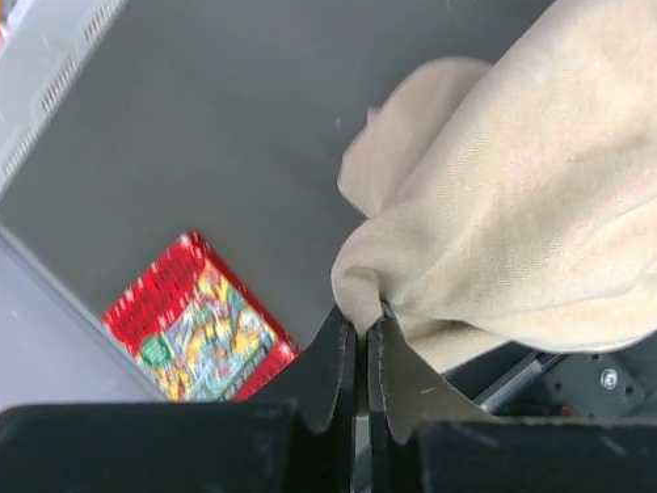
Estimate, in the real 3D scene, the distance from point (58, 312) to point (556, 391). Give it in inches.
20.2
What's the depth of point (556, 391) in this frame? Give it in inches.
16.9
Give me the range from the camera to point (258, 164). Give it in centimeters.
46.6
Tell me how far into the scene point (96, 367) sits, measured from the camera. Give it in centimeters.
56.8
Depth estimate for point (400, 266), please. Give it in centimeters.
13.7
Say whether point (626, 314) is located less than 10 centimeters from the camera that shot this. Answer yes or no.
no
